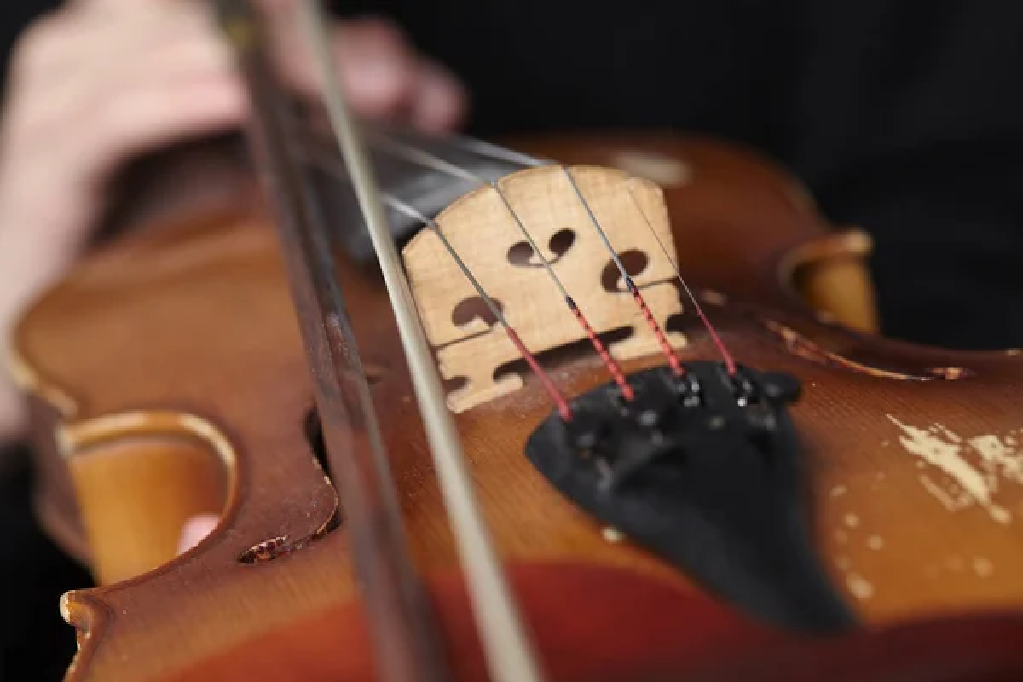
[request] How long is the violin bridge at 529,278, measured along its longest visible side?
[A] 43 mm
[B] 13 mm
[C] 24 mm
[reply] A
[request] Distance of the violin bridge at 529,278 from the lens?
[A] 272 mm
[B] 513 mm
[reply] A
